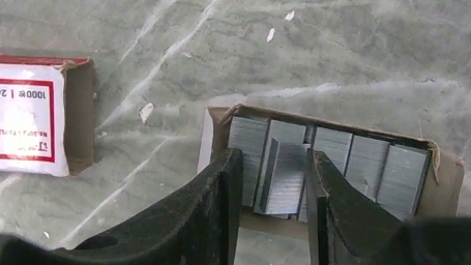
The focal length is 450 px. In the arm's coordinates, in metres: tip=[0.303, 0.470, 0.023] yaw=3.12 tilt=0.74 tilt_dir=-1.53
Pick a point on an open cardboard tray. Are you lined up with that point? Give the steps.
Open cardboard tray: pixel (362, 159)
Spot straight below the gripper: (273, 160)
Error right in the picture ≈ 0.029 m
Error up in the picture ≈ 0.001 m
Picture right, in the arm's axes = (cos(yaw), sin(yaw)) = (cos(3.12), sin(3.12)) = (-1.000, 0.022)
Picture up, in the arm's axes = (-sin(yaw), cos(yaw)) = (-0.022, -1.000)
Move = error right × picture right + error up × picture up = 0.029 × (-1.000, 0.022) + 0.001 × (-0.022, -1.000) = (-0.029, 0.000) m
Target = tip + move = (0.303, 0.470) + (-0.029, 0.000) = (0.274, 0.470) m
Length of the move = √((-0.029)² + 0.000²) = 0.029 m
Lined up (within 0.02 m)? 0.029 ≥ 0.02, so no
